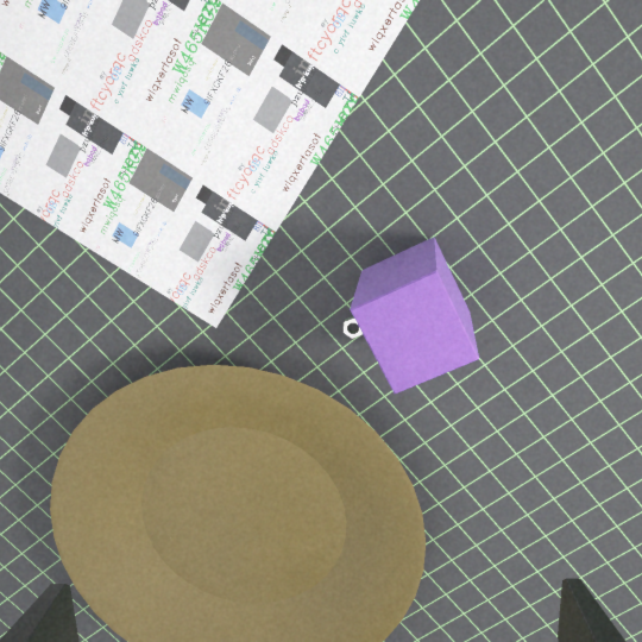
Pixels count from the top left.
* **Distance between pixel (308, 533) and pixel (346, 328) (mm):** 129
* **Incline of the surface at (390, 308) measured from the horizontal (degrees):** 0
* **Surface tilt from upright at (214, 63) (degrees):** 90
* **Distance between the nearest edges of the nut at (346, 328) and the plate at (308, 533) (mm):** 32
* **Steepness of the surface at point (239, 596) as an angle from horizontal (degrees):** 1
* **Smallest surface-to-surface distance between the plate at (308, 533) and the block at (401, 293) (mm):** 37
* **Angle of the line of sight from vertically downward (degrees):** 21
